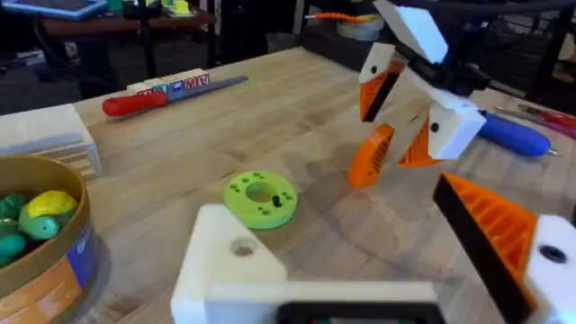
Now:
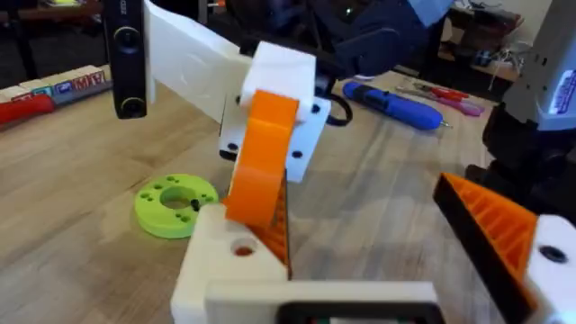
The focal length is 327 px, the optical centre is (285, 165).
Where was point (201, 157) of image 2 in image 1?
[284, 159]
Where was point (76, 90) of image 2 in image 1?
[186, 89]
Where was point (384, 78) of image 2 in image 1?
[481, 96]
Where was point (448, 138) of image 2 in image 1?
[555, 167]
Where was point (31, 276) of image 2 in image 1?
[138, 241]
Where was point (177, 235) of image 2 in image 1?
[256, 226]
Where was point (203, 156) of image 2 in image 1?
[287, 157]
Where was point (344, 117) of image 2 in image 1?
hidden
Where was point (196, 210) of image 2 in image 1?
[276, 205]
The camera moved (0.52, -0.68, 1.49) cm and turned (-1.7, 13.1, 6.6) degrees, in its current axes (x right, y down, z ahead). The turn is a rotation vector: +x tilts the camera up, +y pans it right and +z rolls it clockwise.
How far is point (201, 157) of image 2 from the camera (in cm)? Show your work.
Same point in image 1: (284, 159)
Lens distortion: small
With the camera's turn undone = (284, 159) rotated by (1.7, -13.1, -6.6) degrees = (207, 154)
Disparity in x = 207 - 201 = 6 px, too small to triangulate
Depth ~ 46.2 cm
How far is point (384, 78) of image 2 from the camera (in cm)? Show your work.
Same point in image 1: (481, 96)
Lens distortion: small
With the camera's turn undone = (481, 96) rotated by (1.7, -13.1, -6.6) degrees = (383, 77)
Disparity in x = 383 - 384 = -1 px, too small to triangulate
Depth ~ 85.1 cm
